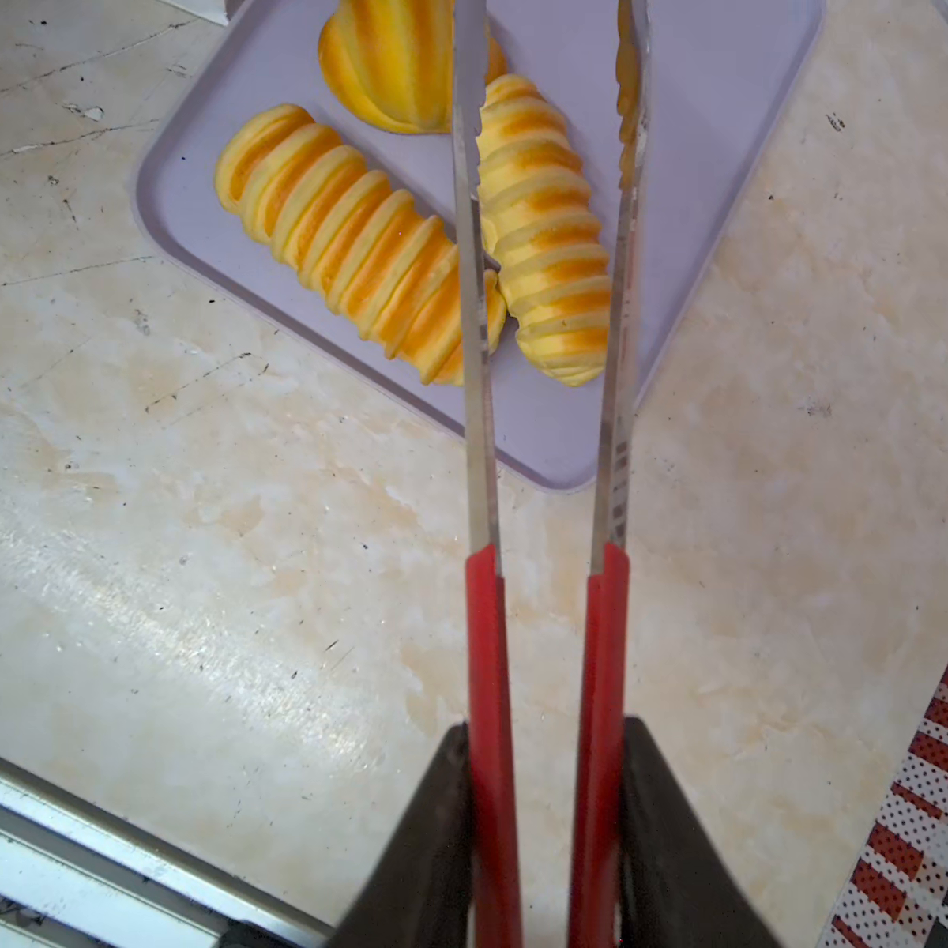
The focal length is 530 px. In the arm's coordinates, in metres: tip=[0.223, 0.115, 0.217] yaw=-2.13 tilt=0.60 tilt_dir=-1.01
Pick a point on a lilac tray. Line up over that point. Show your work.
Lilac tray: pixel (731, 47)
Going straight down, the gripper lands at: (429, 588)
Error right in the picture ≈ 0.188 m
Error up in the picture ≈ 0.319 m
Picture right, in the arm's axes = (cos(yaw), sin(yaw)) = (cos(-2.13), sin(-2.13)) = (-0.531, -0.848)
Picture up, in the arm's axes = (-sin(yaw), cos(yaw)) = (0.848, -0.531)
Move = error right × picture right + error up × picture up = 0.188 × (-0.531, -0.848) + 0.319 × (0.848, -0.531) = (0.171, -0.329) m
New position = tip + move = (0.223, 0.115) + (0.171, -0.329) = (0.394, -0.214) m
Length of the move = √(0.171² + (-0.329)²) = 0.371 m
Lined up to begin with (within 0.02 m)? 0.371 ≥ 0.02, so no
